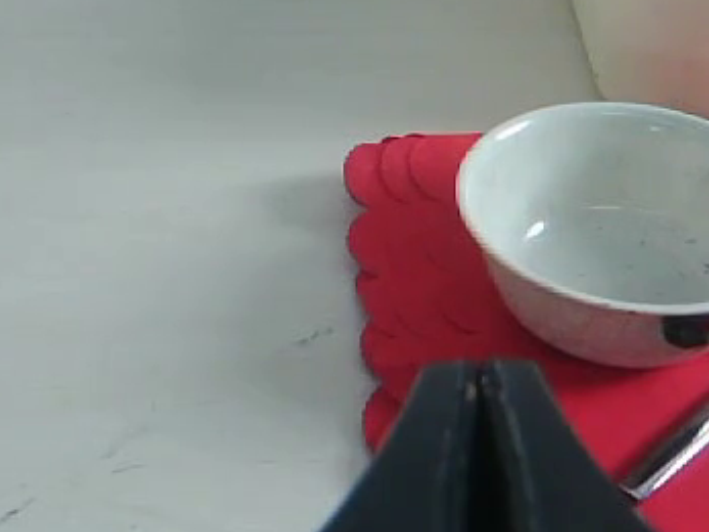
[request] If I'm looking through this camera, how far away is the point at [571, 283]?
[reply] 14.9 inches
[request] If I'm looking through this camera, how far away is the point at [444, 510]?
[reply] 3.3 inches
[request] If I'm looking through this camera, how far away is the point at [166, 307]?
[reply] 15.6 inches
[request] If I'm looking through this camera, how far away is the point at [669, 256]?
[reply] 15.1 inches
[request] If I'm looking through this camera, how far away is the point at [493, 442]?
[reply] 3.8 inches
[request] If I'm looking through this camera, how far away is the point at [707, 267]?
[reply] 14.6 inches
